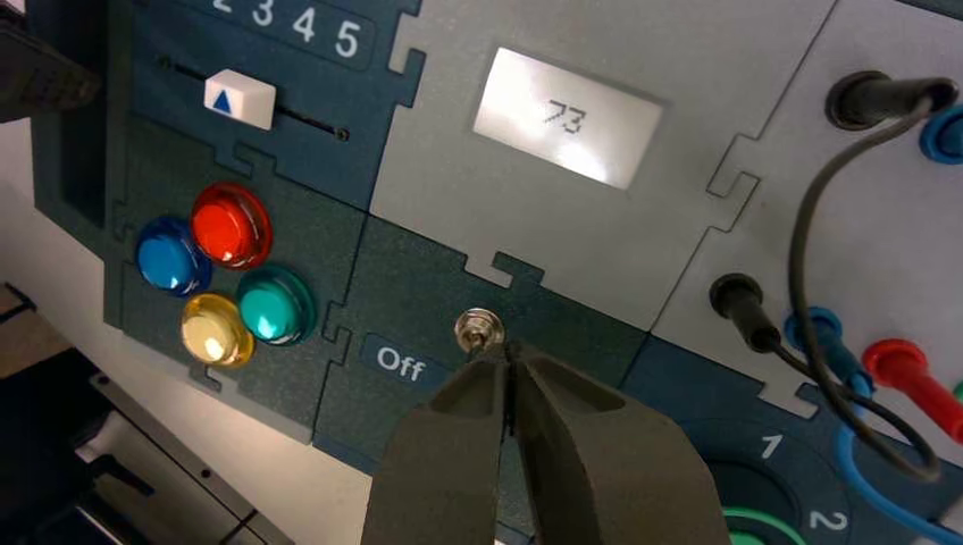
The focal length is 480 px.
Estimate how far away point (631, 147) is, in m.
0.135
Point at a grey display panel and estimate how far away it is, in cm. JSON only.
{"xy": [568, 116], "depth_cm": 13.7}
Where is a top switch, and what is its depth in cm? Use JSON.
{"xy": [479, 328], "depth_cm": 16.3}
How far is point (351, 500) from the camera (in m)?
0.336
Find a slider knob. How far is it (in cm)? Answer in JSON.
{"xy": [240, 100], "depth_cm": 14.6}
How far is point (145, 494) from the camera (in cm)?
43.7
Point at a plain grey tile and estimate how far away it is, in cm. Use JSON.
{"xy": [443, 169], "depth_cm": 15.2}
